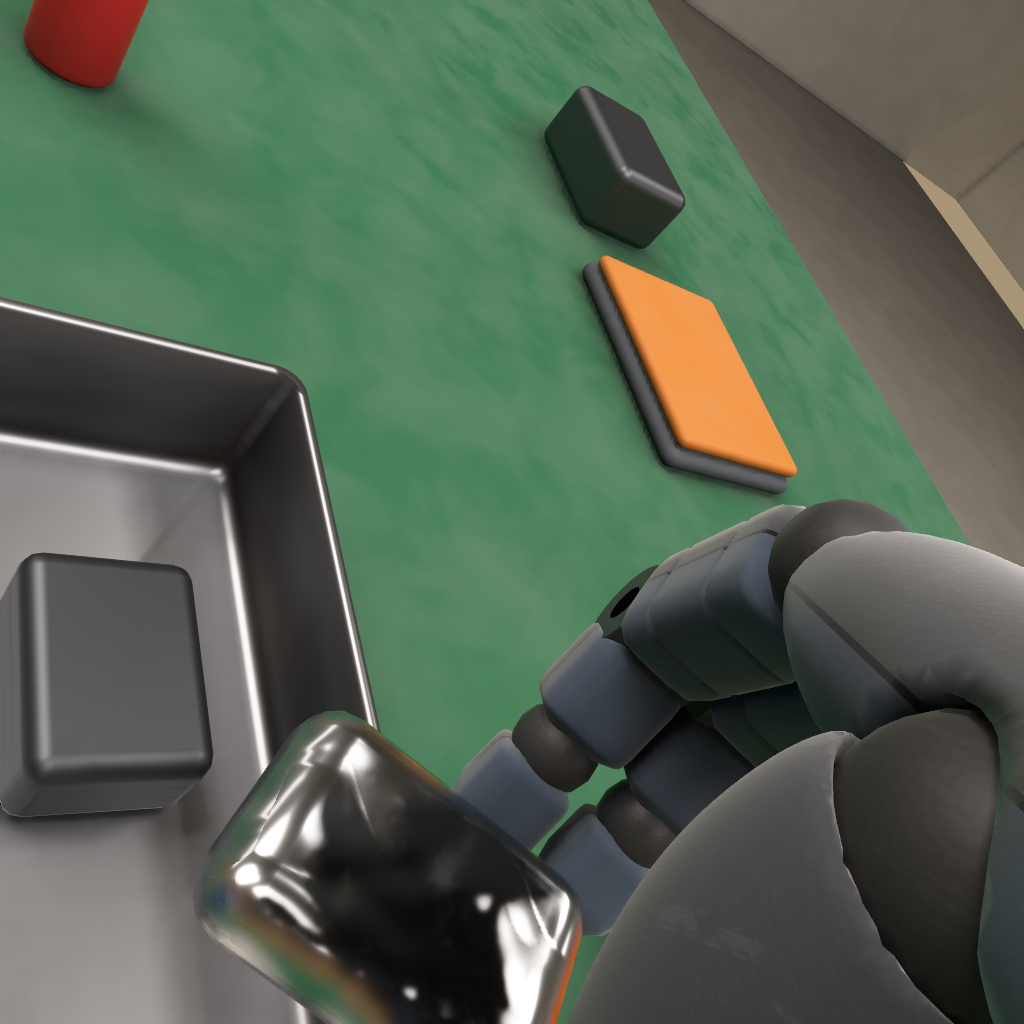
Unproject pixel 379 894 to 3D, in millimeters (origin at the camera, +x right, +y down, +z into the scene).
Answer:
(-18, 51, 127)

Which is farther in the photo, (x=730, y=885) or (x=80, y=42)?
(x=80, y=42)

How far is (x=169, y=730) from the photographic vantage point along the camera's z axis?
211mm

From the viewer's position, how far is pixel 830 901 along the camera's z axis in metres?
0.065

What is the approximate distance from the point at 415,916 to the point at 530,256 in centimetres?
43.3

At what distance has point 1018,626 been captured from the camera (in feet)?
0.243

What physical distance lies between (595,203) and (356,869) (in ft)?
1.647

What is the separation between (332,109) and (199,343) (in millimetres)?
205

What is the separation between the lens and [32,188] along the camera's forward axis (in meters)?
0.320

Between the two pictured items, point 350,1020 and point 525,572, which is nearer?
point 350,1020

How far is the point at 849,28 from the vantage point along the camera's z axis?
19.210ft

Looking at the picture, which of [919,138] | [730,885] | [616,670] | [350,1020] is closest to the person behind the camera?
[730,885]

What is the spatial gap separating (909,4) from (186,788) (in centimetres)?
688.9

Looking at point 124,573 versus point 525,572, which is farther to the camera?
point 525,572

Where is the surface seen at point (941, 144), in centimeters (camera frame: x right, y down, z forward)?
(308.4, -263.9, 690.0)

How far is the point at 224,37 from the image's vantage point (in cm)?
45.0

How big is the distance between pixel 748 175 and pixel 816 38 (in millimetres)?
5839

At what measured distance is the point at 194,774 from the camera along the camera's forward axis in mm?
212

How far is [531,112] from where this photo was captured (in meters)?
0.635

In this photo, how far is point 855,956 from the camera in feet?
0.209

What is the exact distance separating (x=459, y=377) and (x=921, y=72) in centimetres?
706.3

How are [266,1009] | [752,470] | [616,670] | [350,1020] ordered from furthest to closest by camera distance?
[752,470]
[266,1009]
[616,670]
[350,1020]

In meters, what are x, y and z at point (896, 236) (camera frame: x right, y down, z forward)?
(2.136, -1.530, 5.338)
